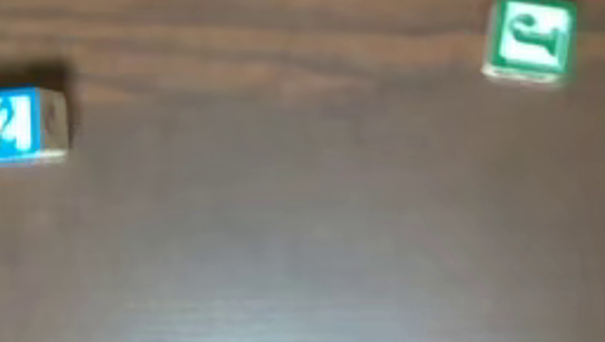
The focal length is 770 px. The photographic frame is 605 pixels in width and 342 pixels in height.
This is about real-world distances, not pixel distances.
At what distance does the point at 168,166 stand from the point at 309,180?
0.218ft

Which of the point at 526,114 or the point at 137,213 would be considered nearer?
the point at 526,114

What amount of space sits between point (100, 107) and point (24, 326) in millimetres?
111

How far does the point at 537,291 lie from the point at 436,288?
0.138 ft

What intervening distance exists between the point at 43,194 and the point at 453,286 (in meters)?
0.195

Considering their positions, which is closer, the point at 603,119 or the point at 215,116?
the point at 603,119

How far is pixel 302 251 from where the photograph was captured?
0.346m

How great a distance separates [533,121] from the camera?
332 mm

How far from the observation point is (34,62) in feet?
1.190

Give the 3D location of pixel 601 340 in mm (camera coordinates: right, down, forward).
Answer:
(124, 70, 330)

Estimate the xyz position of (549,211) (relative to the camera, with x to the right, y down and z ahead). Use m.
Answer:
(0.104, 0.017, 0.331)

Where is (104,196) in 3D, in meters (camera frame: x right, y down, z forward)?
(-0.094, 0.012, 0.359)

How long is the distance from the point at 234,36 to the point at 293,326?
0.134 metres

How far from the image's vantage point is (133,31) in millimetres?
356

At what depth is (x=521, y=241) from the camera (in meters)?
0.333

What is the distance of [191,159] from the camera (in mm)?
353

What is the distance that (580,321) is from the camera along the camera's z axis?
33.1 centimetres

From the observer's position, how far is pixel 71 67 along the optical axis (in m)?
0.360

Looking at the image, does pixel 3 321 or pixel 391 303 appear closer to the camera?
pixel 391 303

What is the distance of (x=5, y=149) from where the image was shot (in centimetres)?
33.3

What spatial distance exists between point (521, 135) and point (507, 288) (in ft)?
0.215
